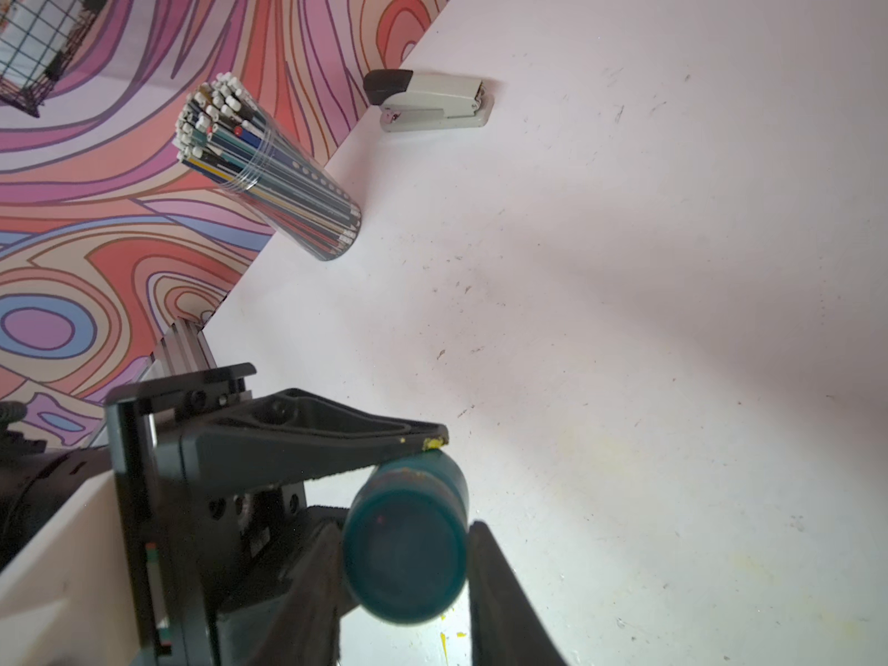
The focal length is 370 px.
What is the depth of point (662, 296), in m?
0.28
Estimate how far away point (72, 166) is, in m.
0.44
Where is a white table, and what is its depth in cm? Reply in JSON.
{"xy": [641, 289], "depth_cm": 28.6}
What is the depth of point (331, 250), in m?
0.46
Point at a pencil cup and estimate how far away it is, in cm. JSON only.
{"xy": [270, 173], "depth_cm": 36.4}
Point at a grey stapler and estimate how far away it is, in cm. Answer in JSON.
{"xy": [428, 101], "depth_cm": 41.4}
